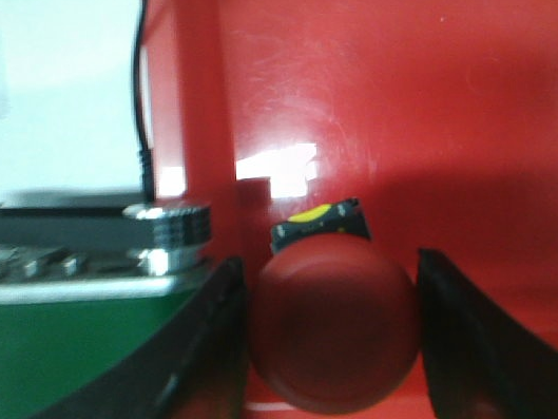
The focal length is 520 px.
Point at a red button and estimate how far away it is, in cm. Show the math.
Position in the image: (334, 328)
Endpoints: (249, 324), (420, 324)
Size in the image = 420 − 249 = 171 px
Real size ≈ 3.4 cm
Distance = focal length × real size / size in the image = 520 × 3.4 / 171 = 10.3 cm
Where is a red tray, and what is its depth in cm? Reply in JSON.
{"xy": [468, 71], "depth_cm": 22.6}
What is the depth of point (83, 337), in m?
0.165
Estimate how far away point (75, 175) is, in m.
0.237
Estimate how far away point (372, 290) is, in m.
0.104
